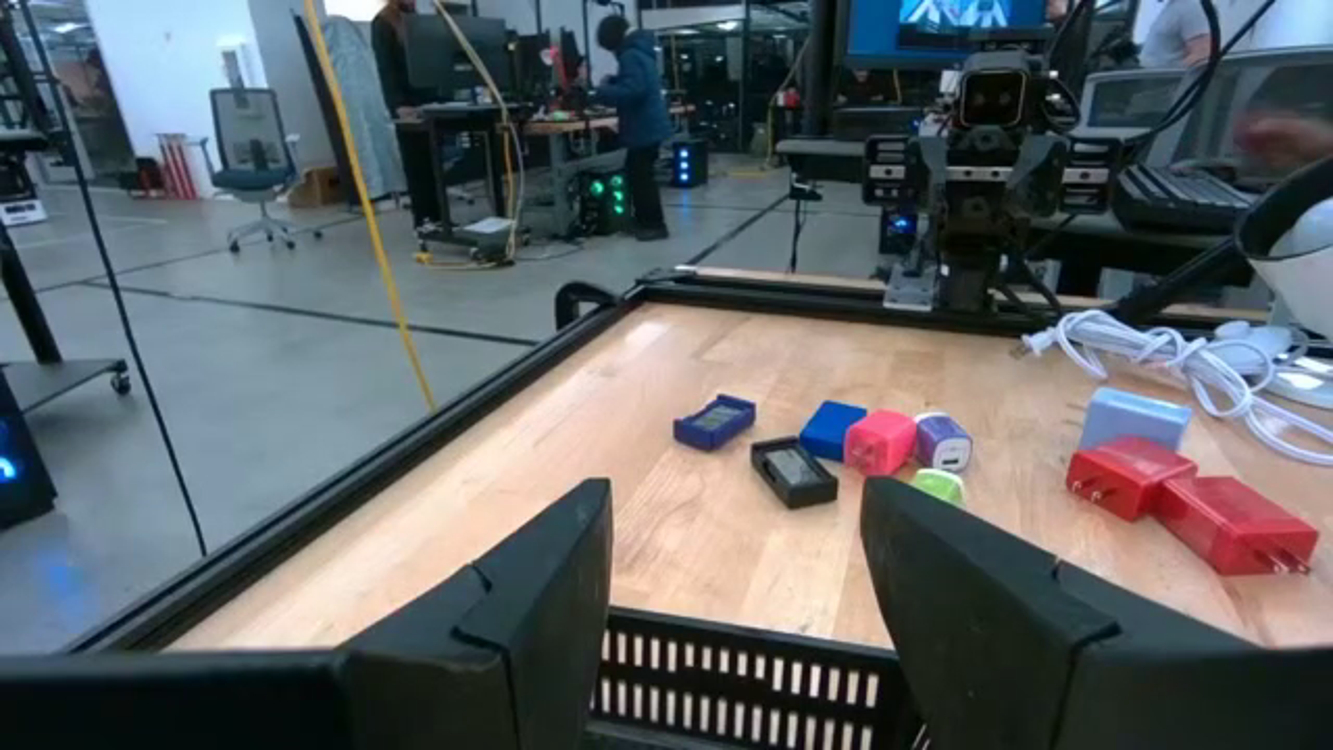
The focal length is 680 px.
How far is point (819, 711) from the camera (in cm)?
26.0
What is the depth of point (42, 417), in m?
2.539
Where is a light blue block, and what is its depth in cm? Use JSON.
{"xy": [1127, 415], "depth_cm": 43.4}
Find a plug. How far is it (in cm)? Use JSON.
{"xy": [1117, 476], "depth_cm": 40.4}
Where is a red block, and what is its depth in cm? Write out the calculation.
Location: (882, 436)
Opposite edges: (846, 442), (913, 442)
Size in pixels = 913 − 846 = 67 px
Physical size ≈ 4.5 cm
Distance = focal length × physical size / size in pixels = 680 × 4.5 / 67 = 45.7 cm
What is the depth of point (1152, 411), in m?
0.428
